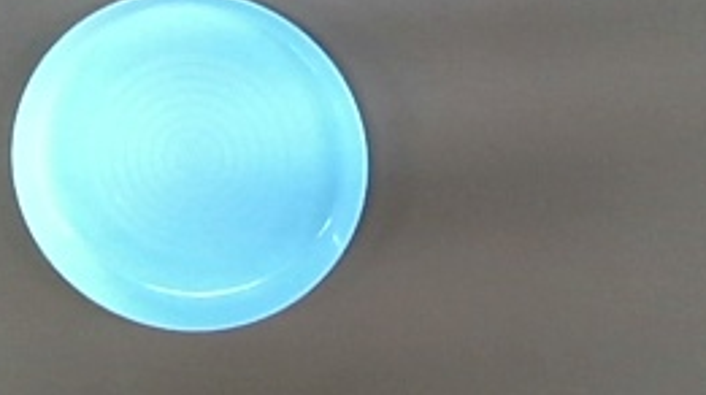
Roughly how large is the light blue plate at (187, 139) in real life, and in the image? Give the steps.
Real size ~ 18.6 cm
Opposite edges: (64, 35), (315, 285)
Apparent size = sqrt((315 - 64)**2 + (285 - 35)**2) = 354 px
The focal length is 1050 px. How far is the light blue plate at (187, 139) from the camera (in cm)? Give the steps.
Distance from the camera = focal length * real size / apparent size = 1050 * 18.6 / 354 = 55.2 cm
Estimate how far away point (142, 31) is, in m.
0.542
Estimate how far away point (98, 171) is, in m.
0.563
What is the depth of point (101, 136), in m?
0.558
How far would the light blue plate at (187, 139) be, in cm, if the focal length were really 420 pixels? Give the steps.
Distance from the camera = focal length * real size / apparent size = 420 * 18.6 / 354 = 22.1 cm
